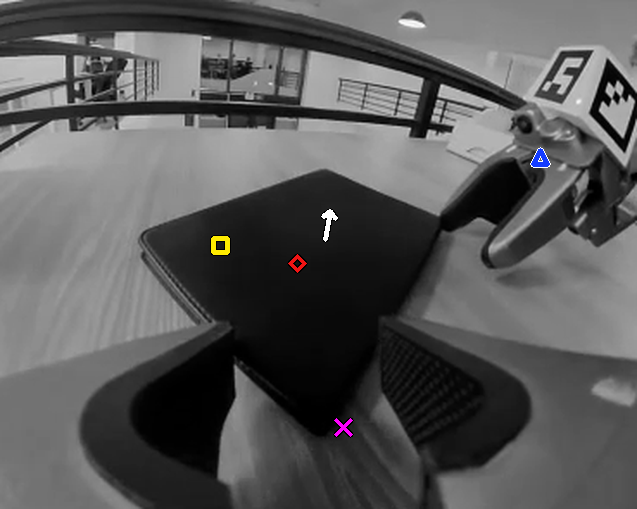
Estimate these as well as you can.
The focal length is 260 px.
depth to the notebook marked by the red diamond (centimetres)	12.9
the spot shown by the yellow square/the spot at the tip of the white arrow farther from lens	spot at the tip of the white arrow
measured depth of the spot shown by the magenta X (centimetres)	9.7
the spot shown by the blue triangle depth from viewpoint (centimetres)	17.2
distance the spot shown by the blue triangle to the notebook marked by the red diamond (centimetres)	21.7
